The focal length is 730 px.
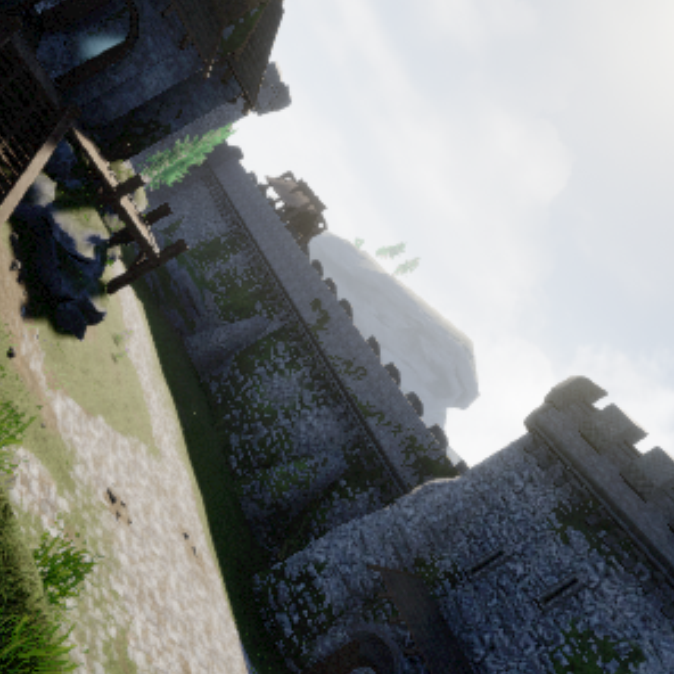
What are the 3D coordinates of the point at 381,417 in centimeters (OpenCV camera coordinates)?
(223, 407, 4029)

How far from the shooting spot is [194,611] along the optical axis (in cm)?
2275

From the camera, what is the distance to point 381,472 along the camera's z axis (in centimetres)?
3870

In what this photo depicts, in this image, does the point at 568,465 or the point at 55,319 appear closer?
the point at 55,319

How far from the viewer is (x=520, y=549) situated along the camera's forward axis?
3027cm

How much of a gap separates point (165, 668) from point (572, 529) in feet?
57.4

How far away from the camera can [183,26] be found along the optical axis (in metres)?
23.3

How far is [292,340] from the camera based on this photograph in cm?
4763

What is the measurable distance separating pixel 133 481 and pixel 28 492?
7.26 metres

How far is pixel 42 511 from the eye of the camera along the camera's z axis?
53.9 ft

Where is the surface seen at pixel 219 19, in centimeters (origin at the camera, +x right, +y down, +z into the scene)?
(-406, -1093, 2354)

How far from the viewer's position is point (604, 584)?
28374 mm

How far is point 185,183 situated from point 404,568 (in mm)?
46263

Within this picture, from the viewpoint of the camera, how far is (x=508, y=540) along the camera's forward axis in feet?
101

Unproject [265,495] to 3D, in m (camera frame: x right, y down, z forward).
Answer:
(-3.80, 7.77, 38.28)

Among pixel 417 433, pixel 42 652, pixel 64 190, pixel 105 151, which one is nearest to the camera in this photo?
pixel 42 652

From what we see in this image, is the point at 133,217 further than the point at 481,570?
No

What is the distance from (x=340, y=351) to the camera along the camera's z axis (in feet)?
147

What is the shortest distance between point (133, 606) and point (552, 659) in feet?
52.0

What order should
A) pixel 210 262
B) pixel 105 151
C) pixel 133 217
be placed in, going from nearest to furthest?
pixel 133 217 → pixel 105 151 → pixel 210 262

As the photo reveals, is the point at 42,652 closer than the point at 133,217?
Yes

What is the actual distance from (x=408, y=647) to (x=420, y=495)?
5.94 m

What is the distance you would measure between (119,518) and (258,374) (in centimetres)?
2613
